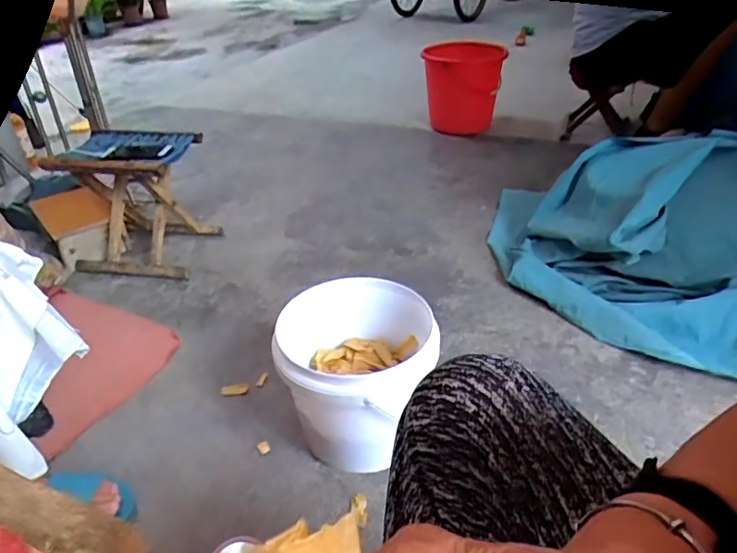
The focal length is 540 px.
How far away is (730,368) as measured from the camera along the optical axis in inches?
40.83

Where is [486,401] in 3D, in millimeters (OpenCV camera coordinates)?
(85, 90, 385)

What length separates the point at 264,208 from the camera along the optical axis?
159.3cm

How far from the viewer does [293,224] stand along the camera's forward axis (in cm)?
155.7

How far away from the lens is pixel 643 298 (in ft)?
3.79

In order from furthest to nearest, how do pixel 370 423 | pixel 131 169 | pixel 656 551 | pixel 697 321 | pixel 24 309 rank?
pixel 131 169
pixel 697 321
pixel 370 423
pixel 24 309
pixel 656 551

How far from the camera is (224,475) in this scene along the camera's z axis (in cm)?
85.9

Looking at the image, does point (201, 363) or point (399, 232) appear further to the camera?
point (399, 232)

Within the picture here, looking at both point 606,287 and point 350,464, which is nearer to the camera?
point 350,464

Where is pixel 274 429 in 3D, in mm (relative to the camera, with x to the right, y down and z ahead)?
(-161, 262, 919)

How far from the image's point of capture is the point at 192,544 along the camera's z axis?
2.591 feet

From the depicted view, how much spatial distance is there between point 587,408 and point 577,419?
65.0 cm

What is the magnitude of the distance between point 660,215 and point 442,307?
0.51 metres

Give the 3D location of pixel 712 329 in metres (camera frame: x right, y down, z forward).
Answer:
(0.672, 0.104, 1.051)

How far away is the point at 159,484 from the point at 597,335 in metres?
0.88

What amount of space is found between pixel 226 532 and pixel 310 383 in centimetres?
27.2

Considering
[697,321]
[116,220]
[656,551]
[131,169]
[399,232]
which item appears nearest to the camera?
[656,551]

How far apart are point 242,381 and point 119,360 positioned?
0.27 metres

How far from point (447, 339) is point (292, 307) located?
372 millimetres

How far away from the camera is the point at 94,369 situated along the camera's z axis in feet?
3.53

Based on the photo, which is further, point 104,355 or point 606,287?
point 606,287

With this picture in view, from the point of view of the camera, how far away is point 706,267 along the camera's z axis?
114.5 centimetres

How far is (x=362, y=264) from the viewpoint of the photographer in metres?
1.39
